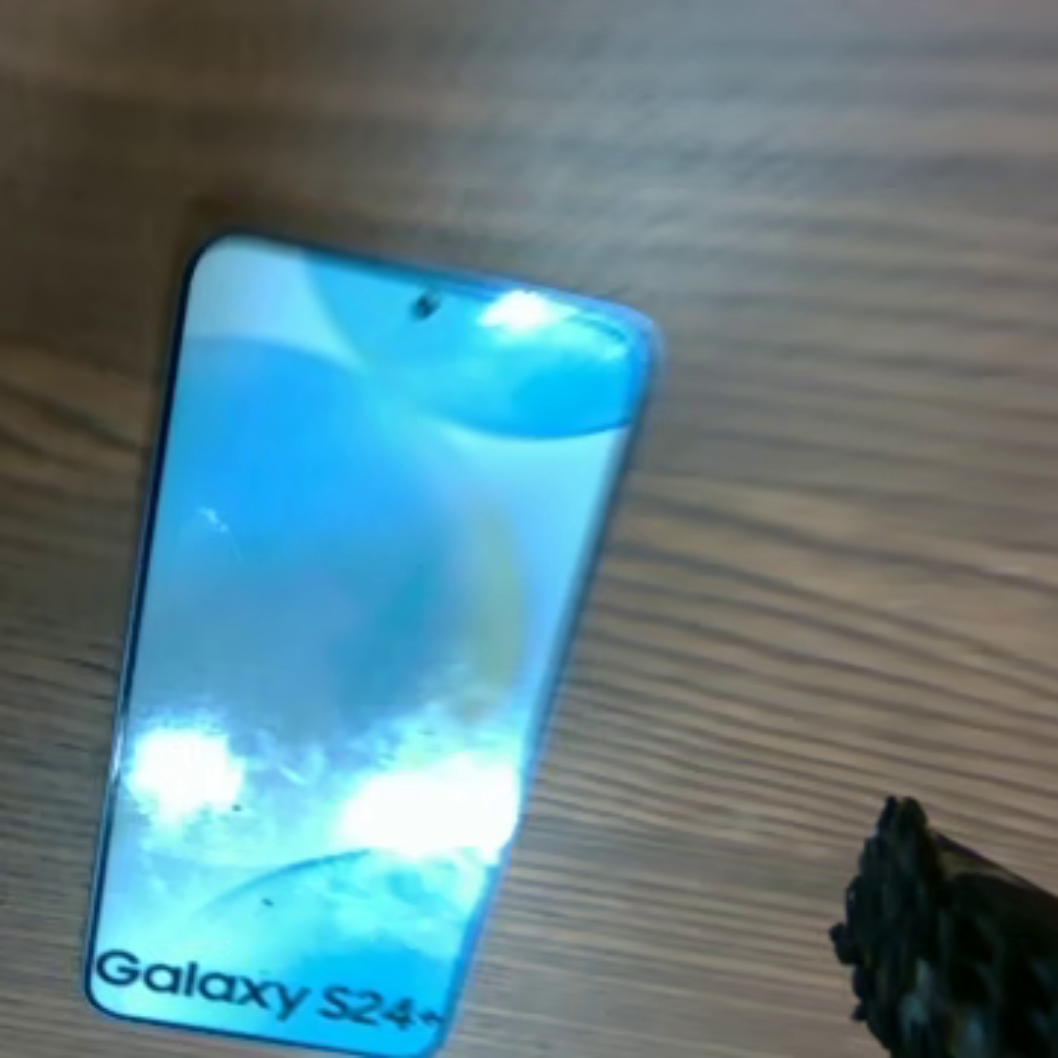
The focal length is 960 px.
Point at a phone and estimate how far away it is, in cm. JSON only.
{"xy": [401, 409], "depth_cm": 15.1}
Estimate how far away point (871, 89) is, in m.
0.15
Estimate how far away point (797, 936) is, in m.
0.20
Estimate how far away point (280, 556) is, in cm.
15.9
